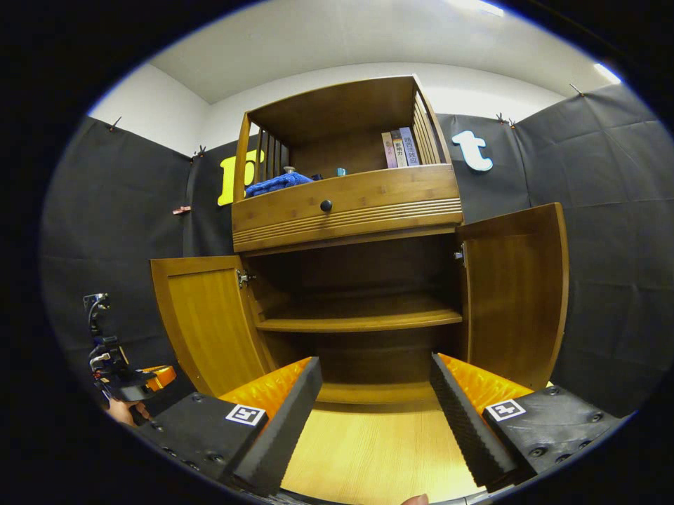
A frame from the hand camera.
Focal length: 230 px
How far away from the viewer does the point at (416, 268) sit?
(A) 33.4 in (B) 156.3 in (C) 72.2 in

(A) 33.4 in

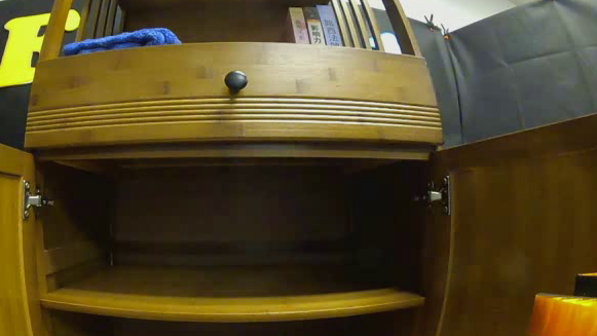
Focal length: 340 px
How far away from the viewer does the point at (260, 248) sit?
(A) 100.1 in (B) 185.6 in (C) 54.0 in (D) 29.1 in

(D) 29.1 in

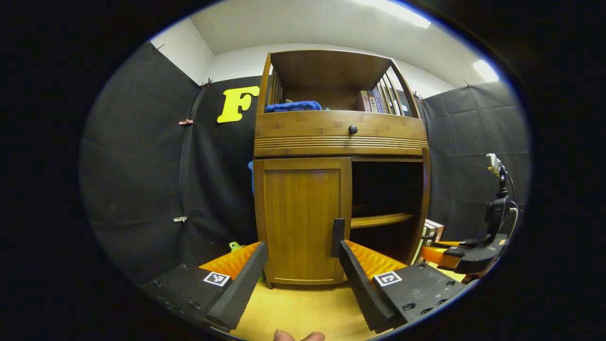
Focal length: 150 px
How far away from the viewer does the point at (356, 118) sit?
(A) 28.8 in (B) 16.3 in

(B) 16.3 in

